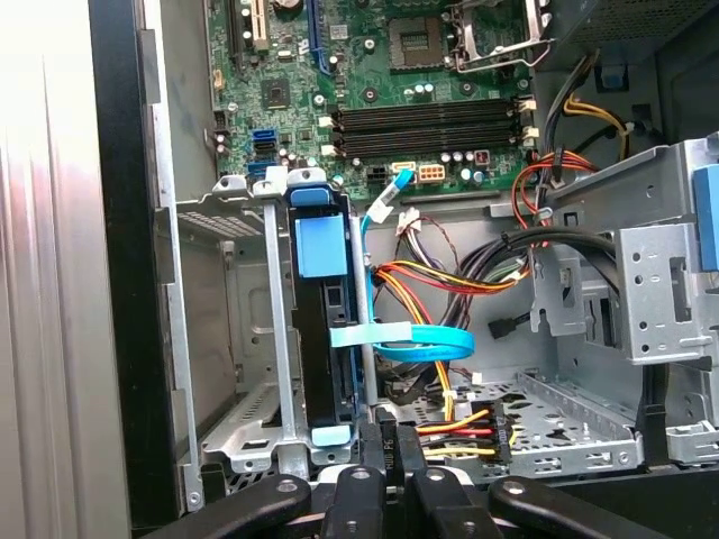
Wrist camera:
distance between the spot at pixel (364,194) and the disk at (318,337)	0.167 metres
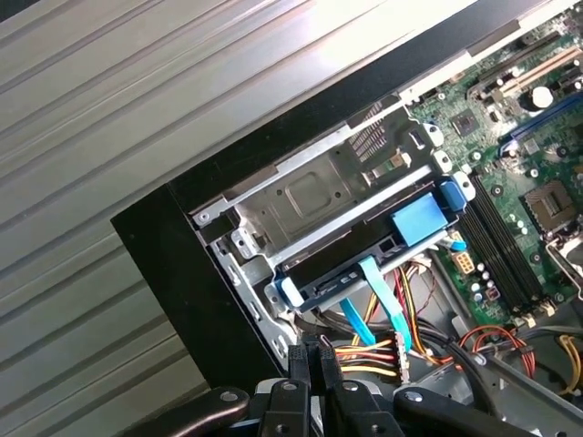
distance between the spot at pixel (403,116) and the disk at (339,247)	0.084 metres
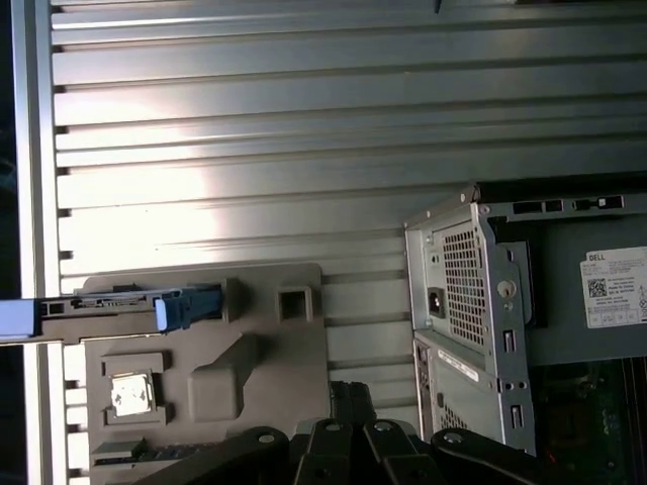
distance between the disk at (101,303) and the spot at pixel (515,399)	0.226 metres
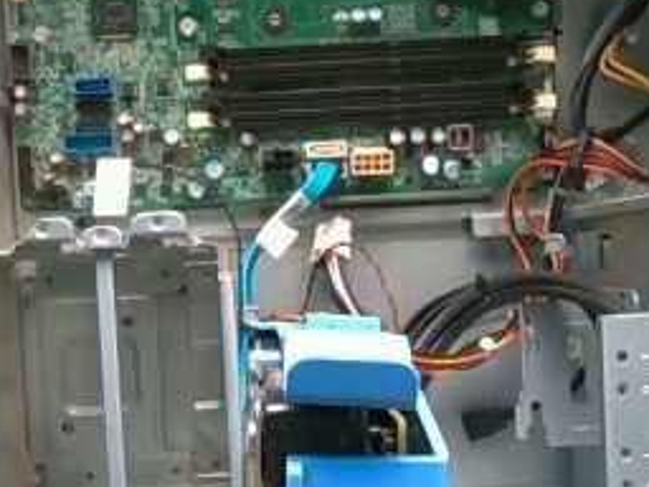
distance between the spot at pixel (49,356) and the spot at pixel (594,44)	0.284 metres
